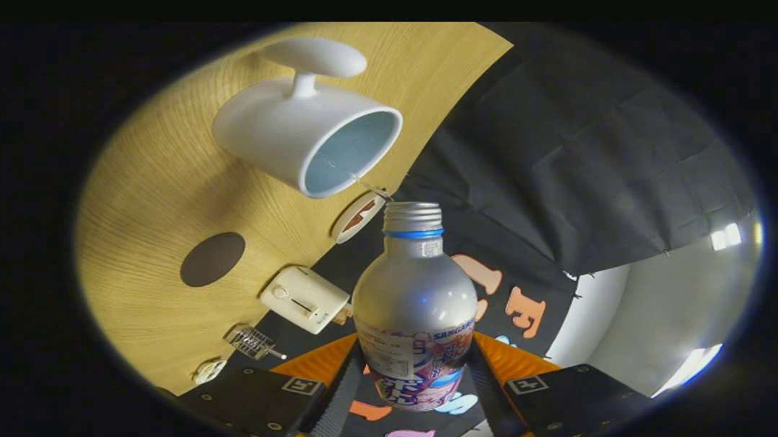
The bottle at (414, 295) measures 55 mm across.
